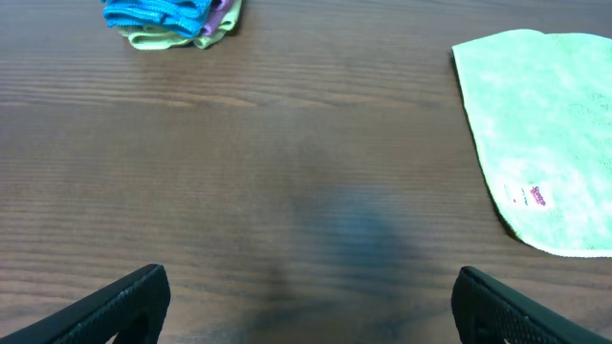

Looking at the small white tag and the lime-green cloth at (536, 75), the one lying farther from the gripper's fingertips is the lime-green cloth.
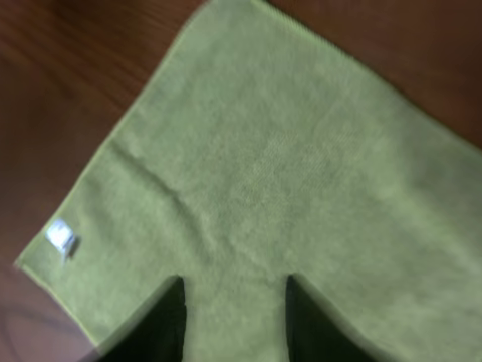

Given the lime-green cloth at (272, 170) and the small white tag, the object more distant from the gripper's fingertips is the small white tag.
